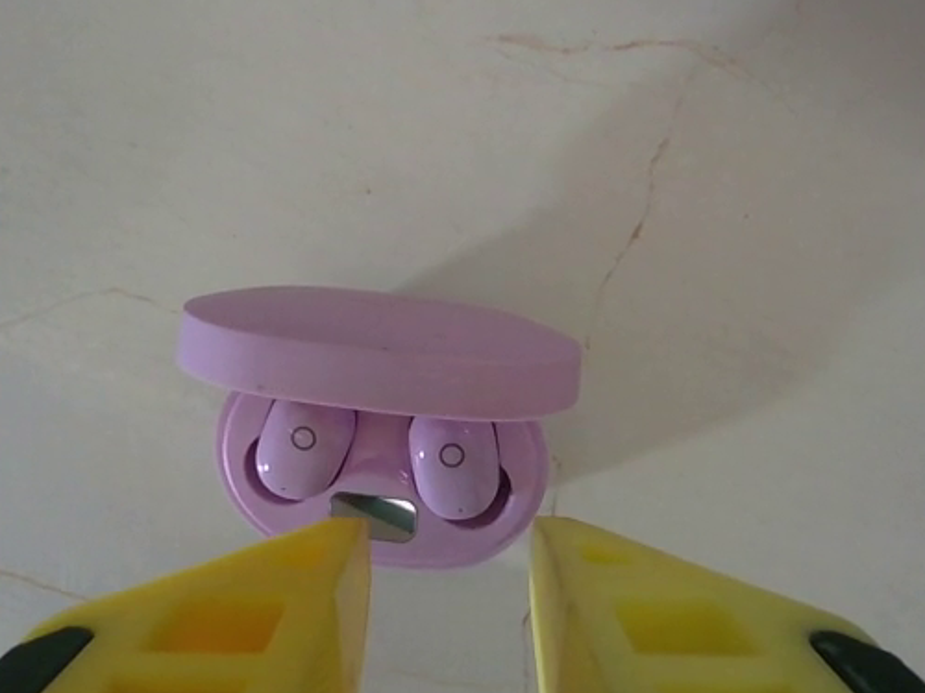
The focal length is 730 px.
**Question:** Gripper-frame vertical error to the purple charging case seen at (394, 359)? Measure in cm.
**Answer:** Shift 2.4 cm up.

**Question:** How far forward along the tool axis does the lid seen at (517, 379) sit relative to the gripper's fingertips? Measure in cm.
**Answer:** Approx. 1.2 cm.

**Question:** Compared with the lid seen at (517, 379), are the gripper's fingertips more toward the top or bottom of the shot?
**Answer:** The gripper's fingertips are closer to the bottom edge than the lid seen at (517, 379).

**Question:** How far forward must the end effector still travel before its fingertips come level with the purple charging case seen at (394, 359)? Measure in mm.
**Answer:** 9 mm more.

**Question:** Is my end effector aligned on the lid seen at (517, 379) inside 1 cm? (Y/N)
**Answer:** N

